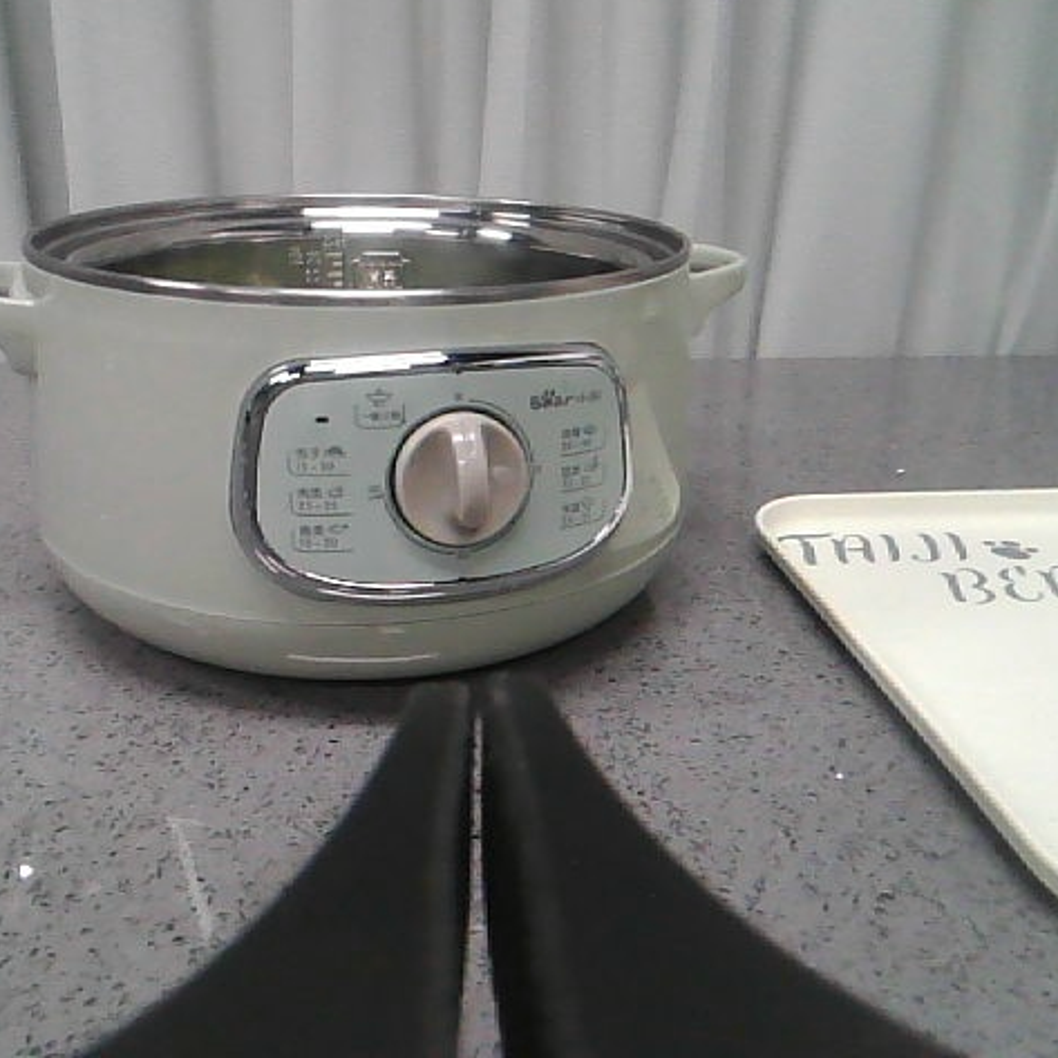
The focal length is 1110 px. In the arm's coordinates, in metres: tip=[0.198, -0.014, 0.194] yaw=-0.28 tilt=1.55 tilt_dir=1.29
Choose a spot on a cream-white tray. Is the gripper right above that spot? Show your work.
Cream-white tray: at (1034, 622)
Going straight down, the gripper lands: below the picture
Error right in the picture ≈ 0.214 m
Error up in the picture ≈ 0.251 m
Picture right, in the arm's axes = (cos(yaw), sin(yaw)) = (cos(-0.28), sin(-0.28)) = (0.961, -0.276)
Picture up, in the arm's axes = (-sin(yaw), cos(yaw)) = (0.276, 0.961)
Move = error right × picture right + error up × picture up = 0.214 × (0.961, -0.276) + 0.251 × (0.276, 0.961) = (0.275, 0.182) m
Goal = tip + move = (0.198, -0.014) + (0.275, 0.182) = (0.473, 0.168) m
Length of the move = √(0.275² + 0.182²) = 0.330 m
Lined up (within 0.02 m)? 0.330 ≥ 0.02, so no
